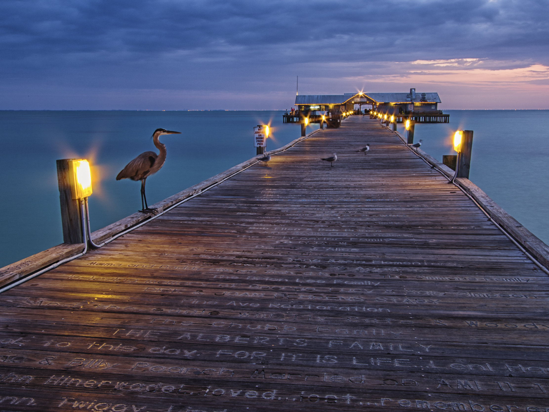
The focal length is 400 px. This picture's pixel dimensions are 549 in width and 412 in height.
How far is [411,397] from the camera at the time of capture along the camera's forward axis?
221cm

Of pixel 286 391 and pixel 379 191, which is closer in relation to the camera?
pixel 286 391

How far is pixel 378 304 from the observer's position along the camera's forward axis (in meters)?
3.27

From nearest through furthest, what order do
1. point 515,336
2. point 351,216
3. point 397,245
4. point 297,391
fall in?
point 297,391
point 515,336
point 397,245
point 351,216

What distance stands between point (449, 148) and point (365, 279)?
40548mm

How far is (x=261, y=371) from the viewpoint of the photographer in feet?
7.91

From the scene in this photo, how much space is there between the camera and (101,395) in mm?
2211

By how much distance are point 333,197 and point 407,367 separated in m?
5.14

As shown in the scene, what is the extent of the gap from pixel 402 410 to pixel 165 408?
1.25 metres

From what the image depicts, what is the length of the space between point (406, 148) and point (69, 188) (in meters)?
14.1

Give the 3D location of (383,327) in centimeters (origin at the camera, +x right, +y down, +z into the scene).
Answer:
(79, 87, 291)

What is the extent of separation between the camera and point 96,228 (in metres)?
15.8

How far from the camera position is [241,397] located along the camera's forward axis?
220 centimetres

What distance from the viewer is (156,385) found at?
7.49 ft

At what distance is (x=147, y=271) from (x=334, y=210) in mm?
3452

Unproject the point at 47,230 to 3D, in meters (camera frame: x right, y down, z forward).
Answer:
(-8.82, 0.97, 15.36)

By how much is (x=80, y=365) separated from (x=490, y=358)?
2555mm

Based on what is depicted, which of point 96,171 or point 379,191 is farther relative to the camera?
point 96,171

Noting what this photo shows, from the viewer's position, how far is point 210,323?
295cm

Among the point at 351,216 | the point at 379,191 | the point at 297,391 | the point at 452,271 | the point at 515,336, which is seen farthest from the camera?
the point at 379,191

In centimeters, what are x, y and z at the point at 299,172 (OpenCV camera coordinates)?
(66, -88, 1050)

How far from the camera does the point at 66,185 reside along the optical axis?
4.37 m

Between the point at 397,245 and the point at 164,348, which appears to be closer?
the point at 164,348
